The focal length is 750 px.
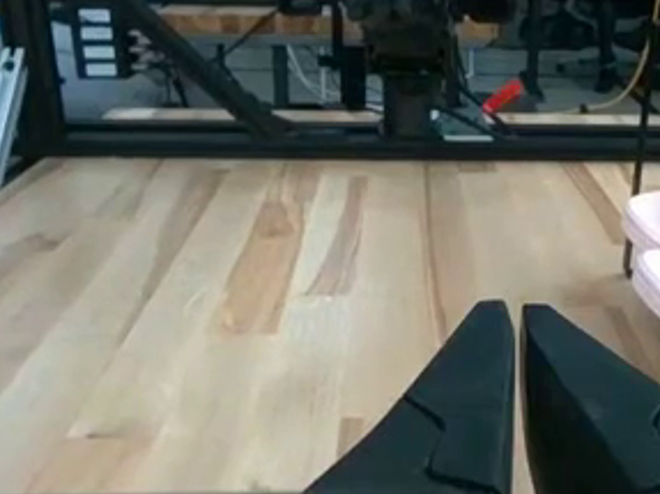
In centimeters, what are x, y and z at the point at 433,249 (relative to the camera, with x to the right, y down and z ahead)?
(7.9, 0.2, 56.3)

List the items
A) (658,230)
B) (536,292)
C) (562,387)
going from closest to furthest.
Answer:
(562,387), (658,230), (536,292)

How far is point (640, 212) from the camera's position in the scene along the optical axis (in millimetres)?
442

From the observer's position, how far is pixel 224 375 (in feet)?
1.409

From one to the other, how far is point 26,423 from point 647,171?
571mm

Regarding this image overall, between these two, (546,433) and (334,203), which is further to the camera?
(334,203)

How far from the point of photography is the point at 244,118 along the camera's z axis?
76.2 centimetres

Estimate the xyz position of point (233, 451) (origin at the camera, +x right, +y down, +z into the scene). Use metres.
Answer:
(-0.044, 0.096, 0.374)

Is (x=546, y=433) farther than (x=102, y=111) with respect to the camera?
No

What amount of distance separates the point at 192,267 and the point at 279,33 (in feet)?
3.865

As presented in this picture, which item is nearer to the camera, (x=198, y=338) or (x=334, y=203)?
(x=198, y=338)

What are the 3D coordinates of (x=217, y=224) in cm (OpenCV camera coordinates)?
(-8.6, -1.9, 61.6)

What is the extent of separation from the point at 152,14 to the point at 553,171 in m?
0.408

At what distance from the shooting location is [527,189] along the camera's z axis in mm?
665

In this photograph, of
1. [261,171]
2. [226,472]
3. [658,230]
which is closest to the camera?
[226,472]

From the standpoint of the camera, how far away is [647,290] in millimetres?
367

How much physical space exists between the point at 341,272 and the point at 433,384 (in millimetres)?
457

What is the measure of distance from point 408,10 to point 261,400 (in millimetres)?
288

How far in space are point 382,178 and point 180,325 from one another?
281 millimetres

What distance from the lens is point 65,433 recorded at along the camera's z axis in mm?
393

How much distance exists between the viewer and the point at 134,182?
0.707 metres

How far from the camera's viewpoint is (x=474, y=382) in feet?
0.252

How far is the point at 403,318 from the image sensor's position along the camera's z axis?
0.475m
